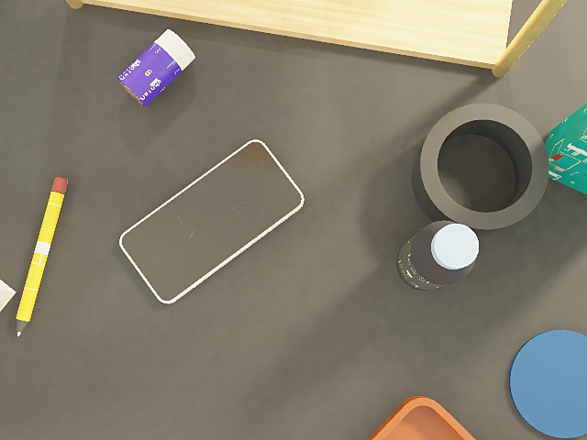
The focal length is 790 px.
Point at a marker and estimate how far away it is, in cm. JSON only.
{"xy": [40, 253], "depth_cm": 65.7}
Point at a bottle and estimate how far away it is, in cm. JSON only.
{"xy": [437, 256], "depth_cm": 52.9}
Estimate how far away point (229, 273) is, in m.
0.666
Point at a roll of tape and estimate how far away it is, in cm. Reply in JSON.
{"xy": [510, 139], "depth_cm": 65.4}
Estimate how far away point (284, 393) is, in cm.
65.2
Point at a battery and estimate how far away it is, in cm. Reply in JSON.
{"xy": [156, 68], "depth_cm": 65.8}
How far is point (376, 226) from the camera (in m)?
0.671
